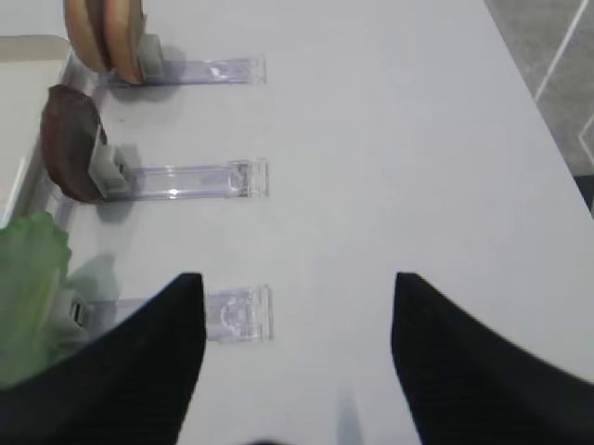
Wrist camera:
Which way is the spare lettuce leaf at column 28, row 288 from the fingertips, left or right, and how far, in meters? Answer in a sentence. Laterally, the spare lettuce leaf at column 28, row 288 lies away from the gripper tips by 0.156 m left.
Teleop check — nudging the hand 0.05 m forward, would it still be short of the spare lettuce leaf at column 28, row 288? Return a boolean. true
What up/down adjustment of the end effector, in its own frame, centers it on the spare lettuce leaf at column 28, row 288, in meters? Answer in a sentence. The TCP, moving up or down in the gripper's own frame to center on the spare lettuce leaf at column 28, row 288, needs to go 0.073 m down.
